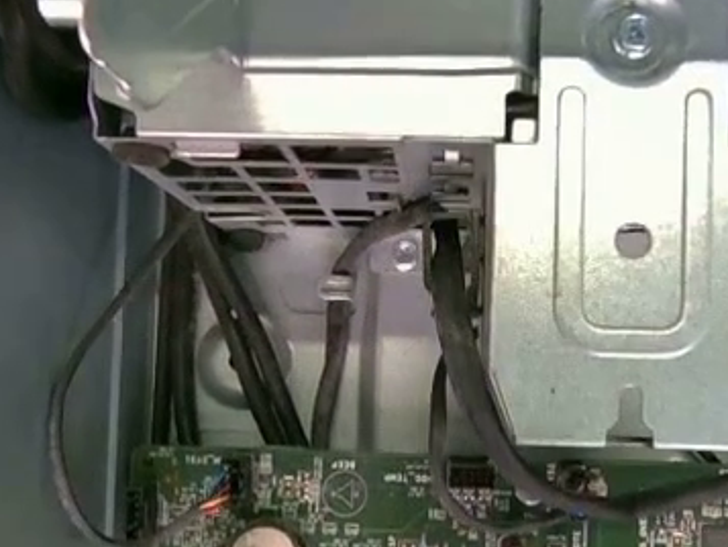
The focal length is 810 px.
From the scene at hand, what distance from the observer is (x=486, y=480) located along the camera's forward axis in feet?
0.69

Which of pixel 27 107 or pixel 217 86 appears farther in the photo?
pixel 27 107

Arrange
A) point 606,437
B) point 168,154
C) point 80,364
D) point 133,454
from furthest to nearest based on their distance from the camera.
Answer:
point 133,454, point 80,364, point 168,154, point 606,437

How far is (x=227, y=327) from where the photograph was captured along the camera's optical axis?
0.769 ft

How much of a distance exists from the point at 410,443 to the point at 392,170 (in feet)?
0.30

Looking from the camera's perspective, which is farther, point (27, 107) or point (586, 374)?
point (27, 107)

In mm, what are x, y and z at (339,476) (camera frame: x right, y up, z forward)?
(-7, -56, 218)

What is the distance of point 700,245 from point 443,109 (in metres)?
0.05

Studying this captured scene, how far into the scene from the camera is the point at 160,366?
0.790 feet

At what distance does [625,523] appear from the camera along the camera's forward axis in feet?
0.69

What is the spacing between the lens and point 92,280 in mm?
208

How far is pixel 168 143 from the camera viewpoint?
0.16 metres

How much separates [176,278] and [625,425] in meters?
0.15

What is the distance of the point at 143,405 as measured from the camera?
23.5cm

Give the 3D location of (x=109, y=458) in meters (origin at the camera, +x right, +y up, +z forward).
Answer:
(-0.068, -0.049, 0.216)

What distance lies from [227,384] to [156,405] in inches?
0.84

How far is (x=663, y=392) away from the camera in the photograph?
0.440 feet

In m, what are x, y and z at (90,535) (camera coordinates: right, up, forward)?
(-0.065, -0.062, 0.190)

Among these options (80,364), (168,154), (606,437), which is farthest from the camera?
(80,364)

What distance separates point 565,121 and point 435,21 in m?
0.03

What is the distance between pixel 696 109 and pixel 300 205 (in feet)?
0.33

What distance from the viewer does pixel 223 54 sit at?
15.1 centimetres

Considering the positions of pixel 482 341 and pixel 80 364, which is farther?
pixel 80 364
